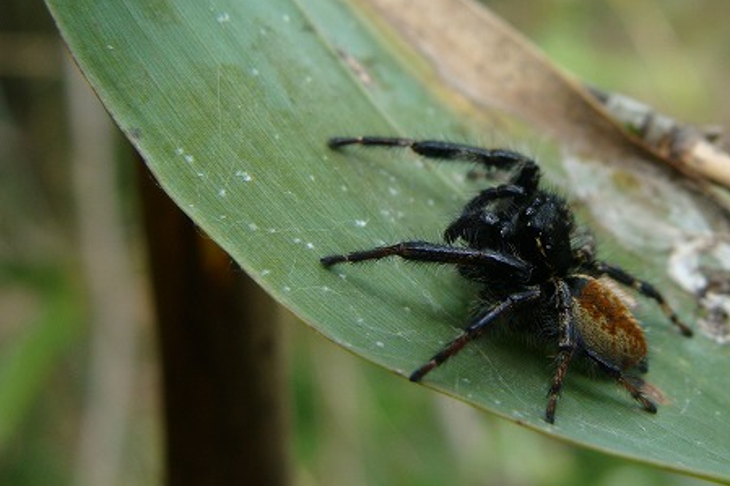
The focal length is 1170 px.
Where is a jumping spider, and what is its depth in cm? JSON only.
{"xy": [527, 270], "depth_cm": 5.2}
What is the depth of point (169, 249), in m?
0.047
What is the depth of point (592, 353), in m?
0.050
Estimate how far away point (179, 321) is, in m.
0.047
